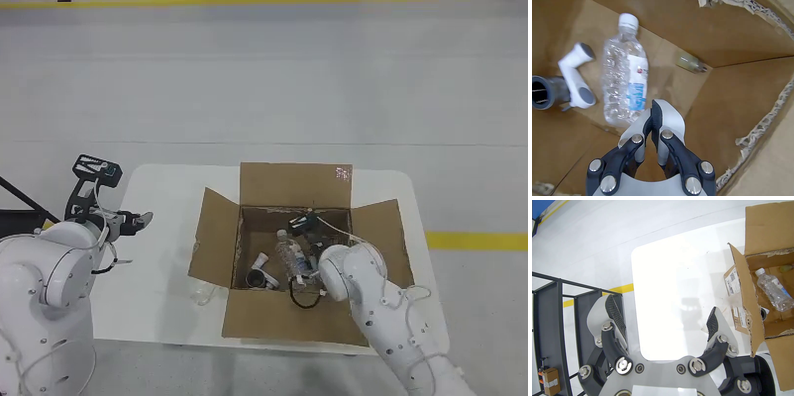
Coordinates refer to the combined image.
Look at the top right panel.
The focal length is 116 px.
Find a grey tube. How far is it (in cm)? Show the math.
Position in the image: (537, 92)
Edge pixels: (545, 76), (545, 109)
Apparent size = 109 - 76 = 33 px
True size: about 4.9 cm
Distance from the camera = focal length * true size / apparent size = 116 * 4.9 / 33 = 17.2 cm
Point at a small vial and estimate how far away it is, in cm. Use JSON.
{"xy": [690, 63], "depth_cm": 20.3}
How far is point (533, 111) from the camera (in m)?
0.192
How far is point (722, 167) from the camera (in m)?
0.113
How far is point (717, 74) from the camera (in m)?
0.200
